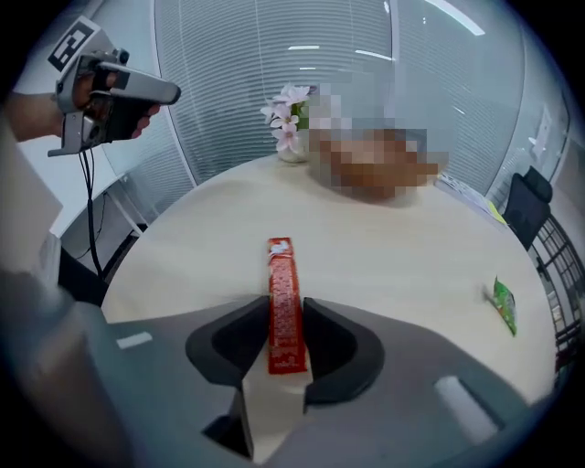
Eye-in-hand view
which of the spot at x=302, y=192 and the spot at x=259, y=130 does the camera see from farther away The spot at x=259, y=130.
Which one is closer to the lens, the spot at x=296, y=123 or the spot at x=295, y=345, in this image? The spot at x=295, y=345.
If you measured straight from the spot at x=302, y=192 to the spot at x=283, y=283 with a ruler, what would you get? A rough figure will do. Approximately 6 inches.
checking depth order, the spot at x=252, y=261 or the spot at x=335, y=234 nearer the camera? The spot at x=252, y=261.
Tell me the distance between the camera and the spot at x=283, y=283. A rough figure will do. Approximately 4 inches.
Please determine how far apart the spot at x=252, y=261 and the spot at x=335, y=234 are. A rough figure will do. Approximately 4 inches.
How far is the spot at x=295, y=345 from the spot at x=296, y=123? A rough figure will do. Approximately 14 inches.
